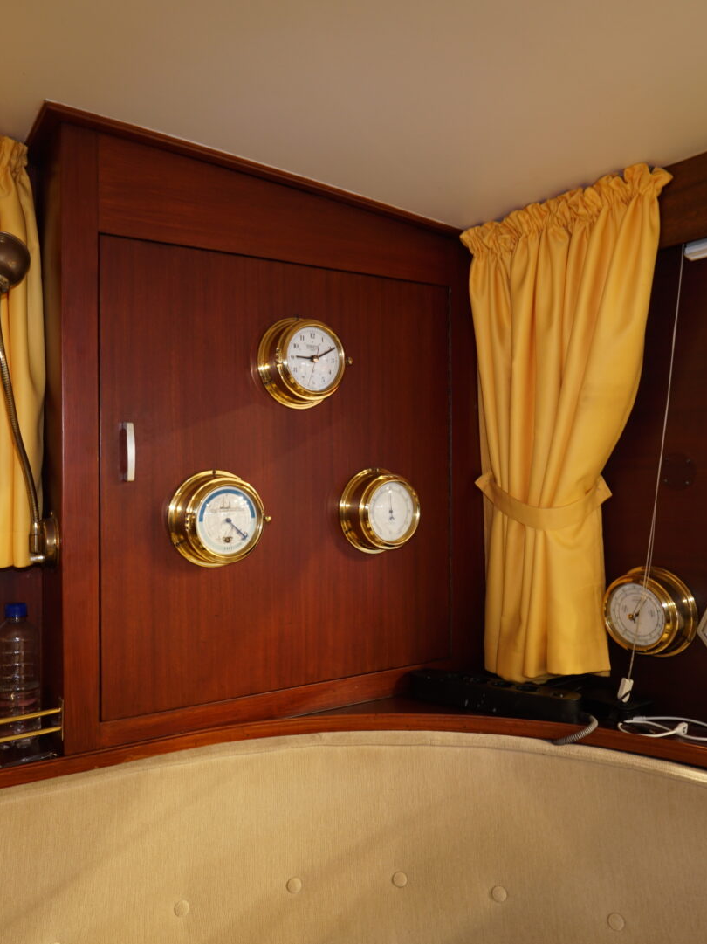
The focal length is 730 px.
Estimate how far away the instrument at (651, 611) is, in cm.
116.6
